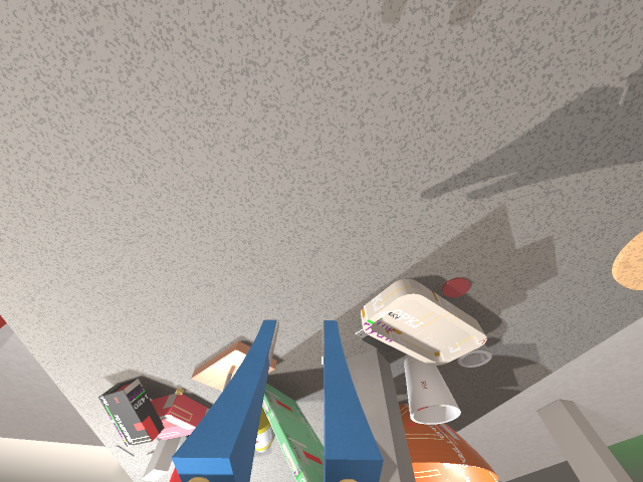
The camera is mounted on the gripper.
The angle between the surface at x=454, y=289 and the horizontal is 0°.
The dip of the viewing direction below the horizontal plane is 55°.
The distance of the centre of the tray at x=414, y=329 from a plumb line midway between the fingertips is 15.6 centimetres.
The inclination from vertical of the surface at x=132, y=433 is 64°.
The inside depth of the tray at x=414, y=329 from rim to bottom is 1.1 centimetres.
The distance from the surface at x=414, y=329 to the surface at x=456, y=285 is 6.6 centimetres.
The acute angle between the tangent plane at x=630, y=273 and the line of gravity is 90°.
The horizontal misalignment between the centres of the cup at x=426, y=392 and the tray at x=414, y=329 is 8.6 centimetres.
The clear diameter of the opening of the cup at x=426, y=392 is 4.5 centimetres.
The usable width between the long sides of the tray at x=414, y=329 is 5.5 centimetres.
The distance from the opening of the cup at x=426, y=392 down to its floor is 5.2 centimetres.
